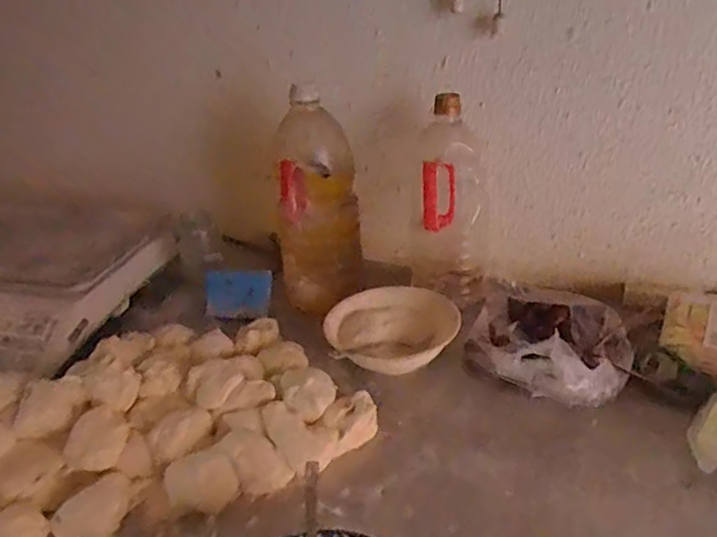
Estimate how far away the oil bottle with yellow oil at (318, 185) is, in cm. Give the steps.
Edges: (309, 86), (322, 315)
Real size ≈ 32.0 cm
Size in pixels = √((322 − 309)² + (315 − 86)²) = 229 px
Focal length ≈ 590 px
Depth = focal length × real size / size in pixels = 590 × 32.0 / 229 = 82.4 cm
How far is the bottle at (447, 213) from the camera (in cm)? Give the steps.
Edges: (452, 92), (448, 298)
Real size ≈ 29.0 cm
Size in pixels = √((452 − 448)² + (298 − 92)²) = 206 px
Depth = focal length × real size / size in pixels = 590 × 29.0 / 206 = 83.1 cm
